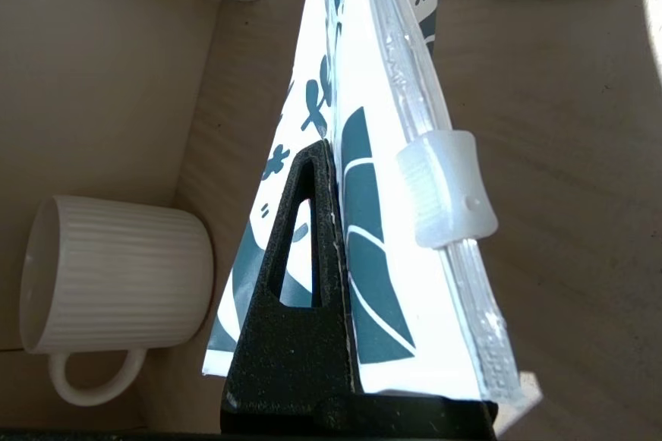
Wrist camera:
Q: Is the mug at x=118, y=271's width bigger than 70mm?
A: yes
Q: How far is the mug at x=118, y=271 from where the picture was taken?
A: 271mm
